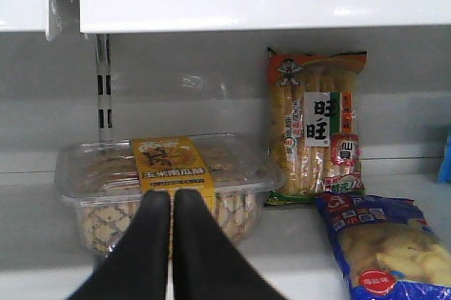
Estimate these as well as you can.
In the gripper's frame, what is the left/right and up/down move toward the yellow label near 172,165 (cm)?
0.3 cm right, 17.4 cm down
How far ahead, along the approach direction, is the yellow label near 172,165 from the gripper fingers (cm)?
around 35.9 cm
